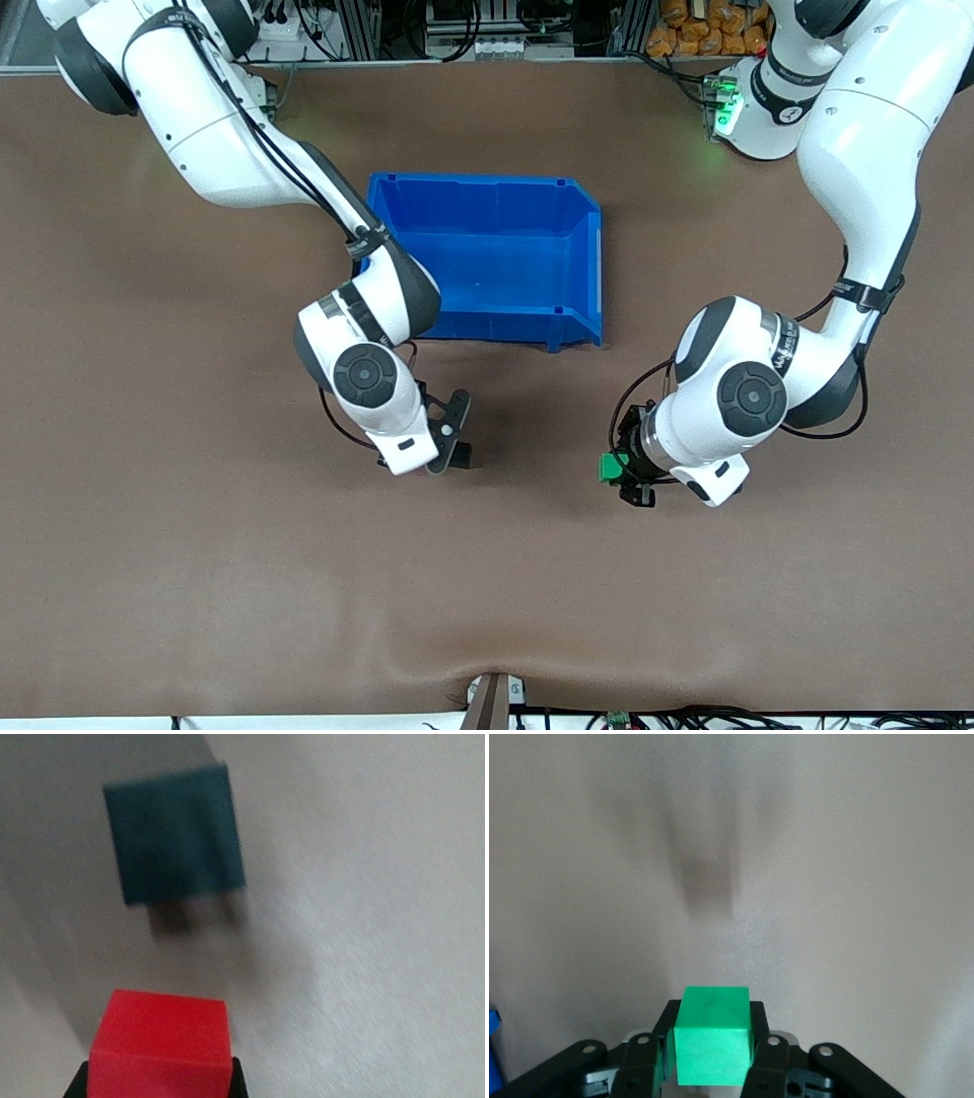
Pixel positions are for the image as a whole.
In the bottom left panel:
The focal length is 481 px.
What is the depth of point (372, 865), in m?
0.16
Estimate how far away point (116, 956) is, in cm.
17.3
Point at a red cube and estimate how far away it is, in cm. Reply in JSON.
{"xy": [160, 1082], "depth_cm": 11.9}
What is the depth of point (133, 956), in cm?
17.2
